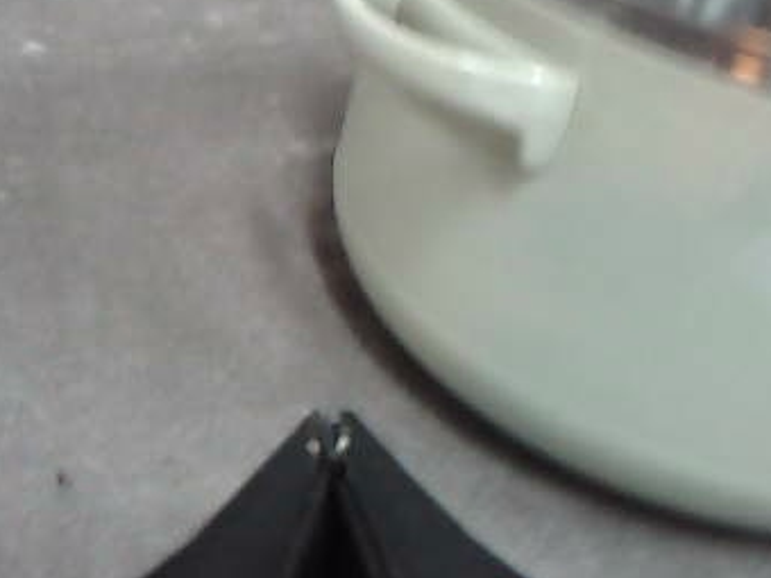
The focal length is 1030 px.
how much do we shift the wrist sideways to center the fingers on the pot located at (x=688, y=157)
Right by 8.0 centimeters.
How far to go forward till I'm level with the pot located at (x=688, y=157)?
About 10.6 centimeters.
